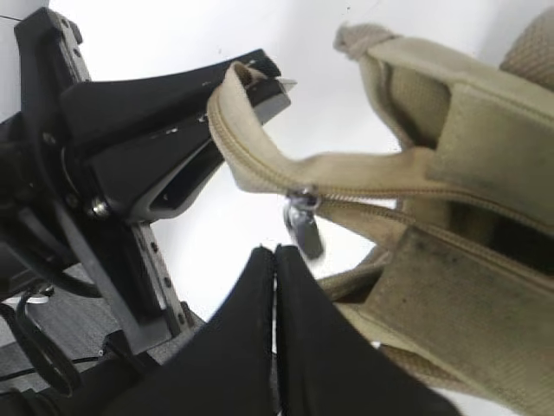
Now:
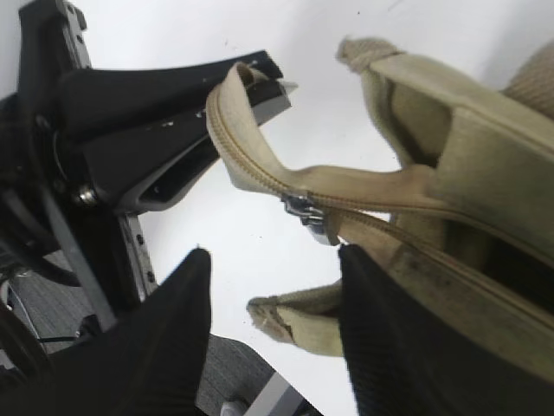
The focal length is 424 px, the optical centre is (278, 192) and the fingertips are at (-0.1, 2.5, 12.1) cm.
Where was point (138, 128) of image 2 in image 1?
[144, 138]
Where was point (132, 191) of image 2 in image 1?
[142, 200]
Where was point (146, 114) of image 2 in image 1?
[151, 125]
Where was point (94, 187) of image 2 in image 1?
[106, 199]
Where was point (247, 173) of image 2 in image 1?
[251, 172]
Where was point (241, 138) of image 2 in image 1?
[244, 137]
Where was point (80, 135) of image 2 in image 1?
[88, 149]
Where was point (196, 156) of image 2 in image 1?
[202, 161]
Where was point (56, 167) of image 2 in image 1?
[67, 182]
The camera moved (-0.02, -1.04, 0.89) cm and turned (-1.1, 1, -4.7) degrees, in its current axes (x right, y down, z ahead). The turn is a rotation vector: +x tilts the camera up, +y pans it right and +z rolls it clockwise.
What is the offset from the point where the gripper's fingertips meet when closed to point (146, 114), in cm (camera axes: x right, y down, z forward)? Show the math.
In image 1: (151, 125)
Lens distortion: small
Without the rotation = (151, 125) rotated by (1.1, -1, 4.7) degrees = (149, 106)
Parallax in y = 106 - 114 = -8 px, too small to triangulate
Depth by eye ≈ 15.3 cm
Right of the camera = (x - centre x) * depth / focal length = (146 - 278) * 15.3 / 424 = -4.8 cm
Down from the camera = (y - centre y) * depth / focal length = (114 - 192) * 15.3 / 424 = -2.8 cm
From the fingertips = (right, down, depth) - fingertips = (-4.8, -2.8, 15.3) - (-0.1, 2.5, 12.1) = (-4.7, -5.3, 3.2) cm
Is that point where the fingertips would close? no
